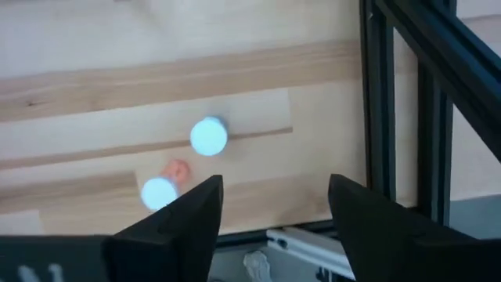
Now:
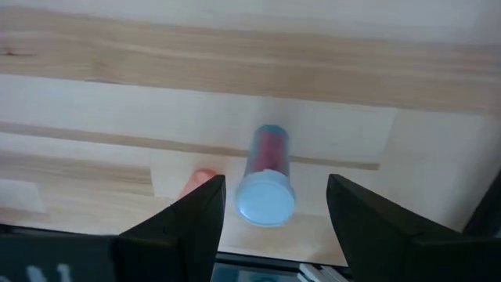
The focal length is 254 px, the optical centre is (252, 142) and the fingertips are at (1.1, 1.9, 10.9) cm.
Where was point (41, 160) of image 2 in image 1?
[45, 186]
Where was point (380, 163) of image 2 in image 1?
[292, 126]
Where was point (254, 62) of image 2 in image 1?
[192, 77]
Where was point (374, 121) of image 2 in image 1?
[276, 98]
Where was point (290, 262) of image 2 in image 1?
[258, 231]
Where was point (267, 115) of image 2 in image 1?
[207, 110]
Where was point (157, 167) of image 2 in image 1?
[139, 167]
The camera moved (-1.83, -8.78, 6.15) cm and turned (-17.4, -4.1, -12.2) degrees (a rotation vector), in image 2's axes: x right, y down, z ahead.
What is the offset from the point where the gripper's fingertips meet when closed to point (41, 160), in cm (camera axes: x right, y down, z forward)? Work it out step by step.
Same point in image 1: (45, 186)
Lens distortion: small
With the camera's turn undone = (45, 186) rotated by (17.4, 4.1, 12.2) degrees = (74, 67)
Disparity in y = 67 - 160 = -93 px
Pixels from centre = 67 - 142 = -75 px
Depth = (focal length * move down - pixels from centre * move ahead) / disparity = (254 * (-8.78) - (-75) * 6.15) / (-93) = (-2230.12 - (-461.25)) / (-93) = -1768.87 / (-93) = 19.0 cm
Right of the camera ~ -16.0 cm
Down from the camera ~ 1.4 cm
Offset = (right, down, depth) - fingertips = (-16.0, 1.4, 19.0) - (1.1, 1.9, 10.9) = (-17.1, -0.5, 8.1) cm
Would closing now pinch that exact spot? no
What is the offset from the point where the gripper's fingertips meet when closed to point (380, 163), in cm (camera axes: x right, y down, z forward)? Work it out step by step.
Same point in image 1: (292, 126)
Lens distortion: small
With the camera's turn undone = (292, 126) rotated by (17.4, 4.1, 12.2) degrees = (325, 56)
Disparity in y = 56 - 163 = -107 px
Pixels from centre = 56 - 142 = -86 px
Depth = (focal length * move down - pixels from centre * move ahead) / disparity = (254 * (-8.78) - (-86) * 6.15) / (-107) = (-2230.12 - (-528.9)) / (-107) = -1701.22 / (-107) = 15.9 cm
Right of the camera = (x - centre x) * depth / focal length = (380 - 252) * 15.9 / 254 = 8.0 cm
Down from the camera = (y - centre y) * depth / focal length = (163 - 142) * 15.9 / 254 = 1.3 cm
Offset = (right, down, depth) - fingertips = (8.0, 1.3, 15.9) - (1.1, 1.9, 10.9) = (6.9, -0.6, 5.0) cm
Would closing now pinch that exact spot? no
